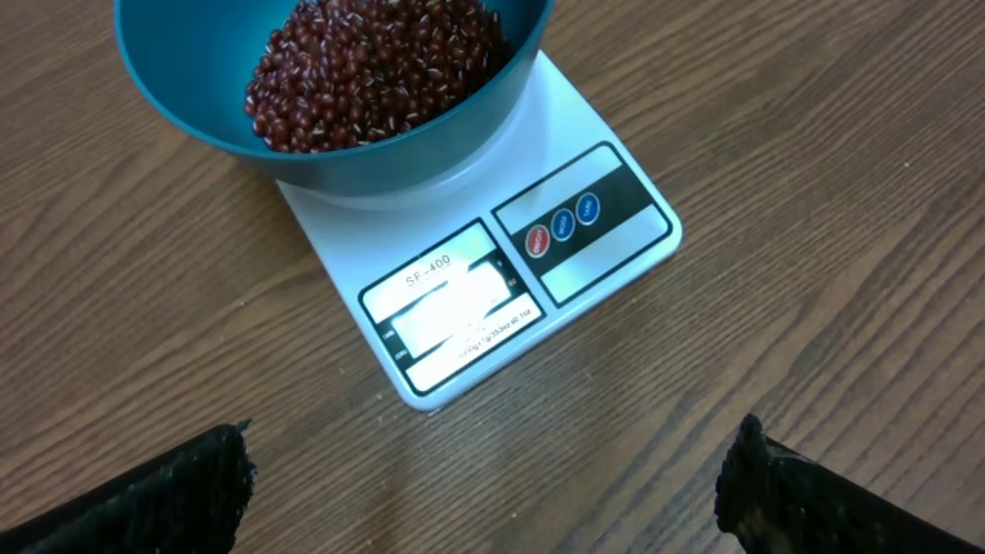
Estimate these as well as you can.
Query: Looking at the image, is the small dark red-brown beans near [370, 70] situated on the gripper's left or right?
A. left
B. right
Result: A. left
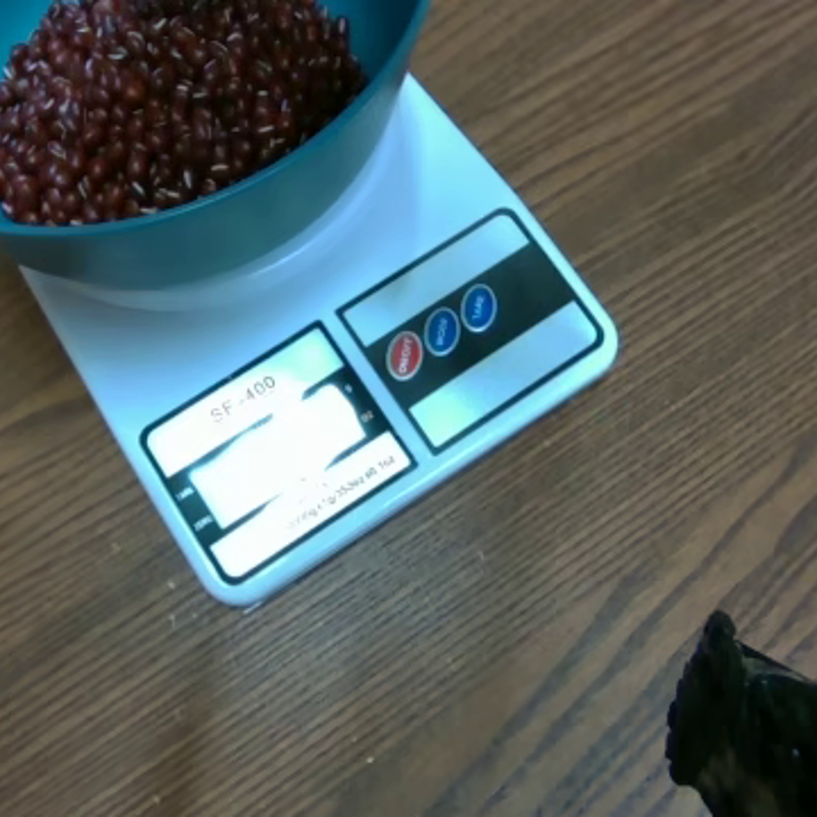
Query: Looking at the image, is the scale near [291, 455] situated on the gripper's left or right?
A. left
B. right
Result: A. left
